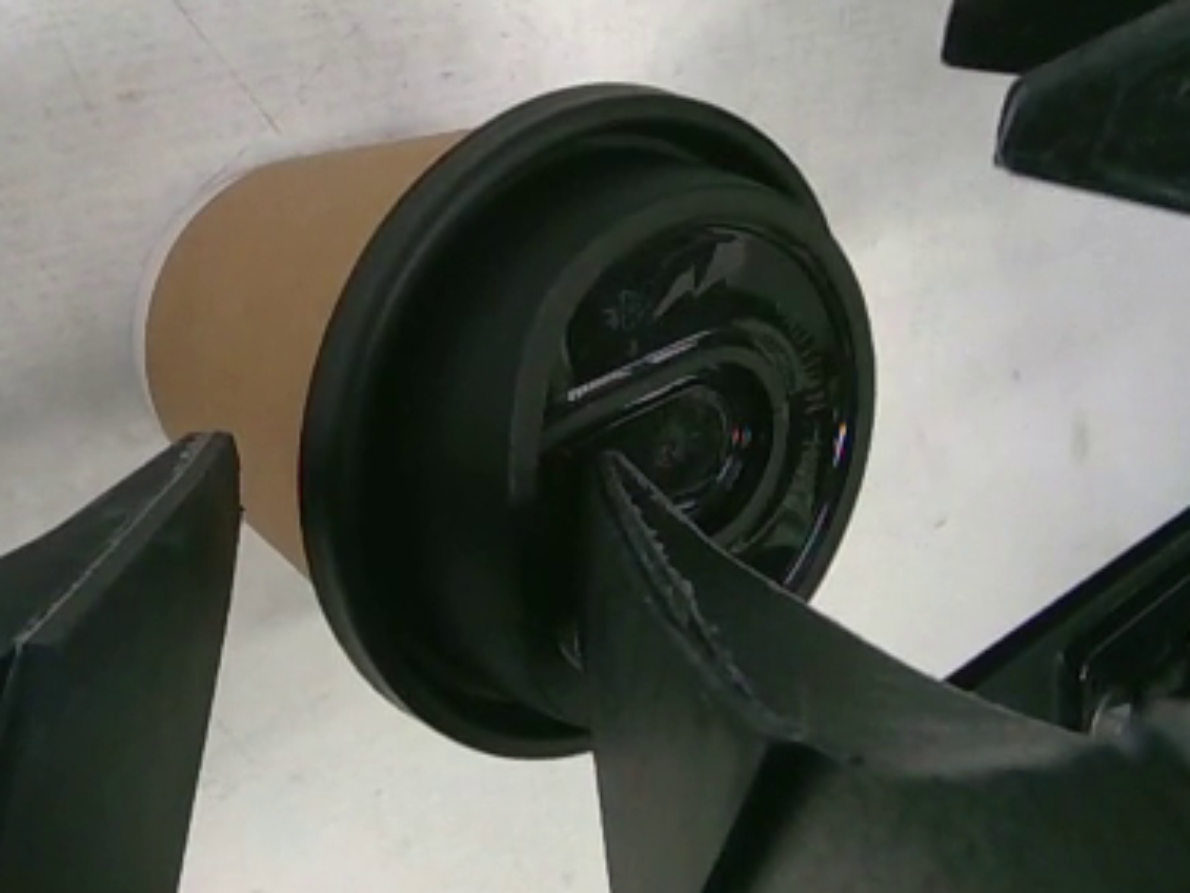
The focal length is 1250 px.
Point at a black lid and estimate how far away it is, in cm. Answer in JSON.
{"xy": [613, 276], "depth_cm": 14.5}
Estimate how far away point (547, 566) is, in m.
0.141
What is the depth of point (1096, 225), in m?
0.423
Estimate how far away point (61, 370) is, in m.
0.216
